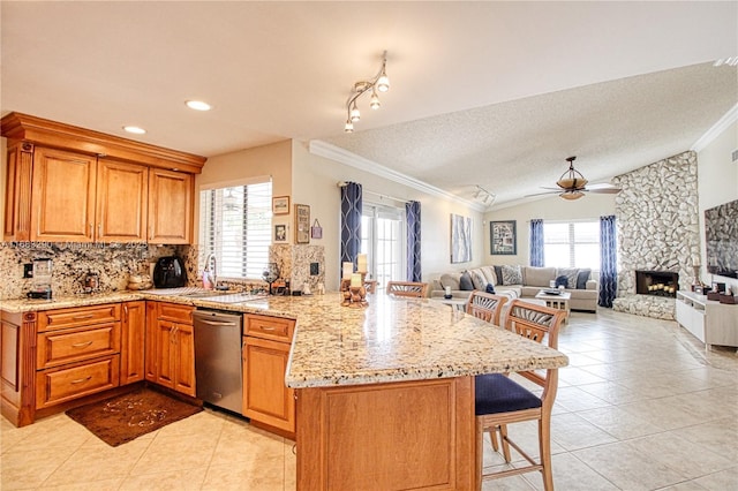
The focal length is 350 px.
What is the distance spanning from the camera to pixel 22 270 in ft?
9.68

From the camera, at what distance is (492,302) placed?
7.10ft

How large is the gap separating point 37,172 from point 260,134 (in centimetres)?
176

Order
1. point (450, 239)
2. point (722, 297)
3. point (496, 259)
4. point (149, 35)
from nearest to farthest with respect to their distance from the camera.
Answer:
point (149, 35), point (722, 297), point (450, 239), point (496, 259)

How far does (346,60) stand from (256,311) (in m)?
1.71

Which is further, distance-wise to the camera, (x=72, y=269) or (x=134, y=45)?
(x=72, y=269)

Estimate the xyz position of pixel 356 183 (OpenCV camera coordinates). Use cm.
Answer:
(-13, -68, 385)

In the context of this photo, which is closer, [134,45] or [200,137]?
[134,45]

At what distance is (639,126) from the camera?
446 cm

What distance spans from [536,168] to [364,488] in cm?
582

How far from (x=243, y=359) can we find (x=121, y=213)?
1984 millimetres

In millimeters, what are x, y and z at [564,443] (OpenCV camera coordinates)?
(1337, 1352, 2379)

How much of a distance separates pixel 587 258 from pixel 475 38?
27.7 ft

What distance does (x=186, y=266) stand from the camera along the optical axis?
3.89m

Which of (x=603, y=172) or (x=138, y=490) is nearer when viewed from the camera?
(x=138, y=490)

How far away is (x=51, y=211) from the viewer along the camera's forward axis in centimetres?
286

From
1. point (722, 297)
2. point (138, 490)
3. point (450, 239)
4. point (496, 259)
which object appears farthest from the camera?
point (496, 259)

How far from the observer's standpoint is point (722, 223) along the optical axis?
4.91 metres

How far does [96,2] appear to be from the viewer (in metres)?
1.35

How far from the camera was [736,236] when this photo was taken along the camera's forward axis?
4.49m

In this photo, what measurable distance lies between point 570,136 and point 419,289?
3.00m

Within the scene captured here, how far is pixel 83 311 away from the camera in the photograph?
9.25ft

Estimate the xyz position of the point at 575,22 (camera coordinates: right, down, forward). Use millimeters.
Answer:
(873, -941, 1468)
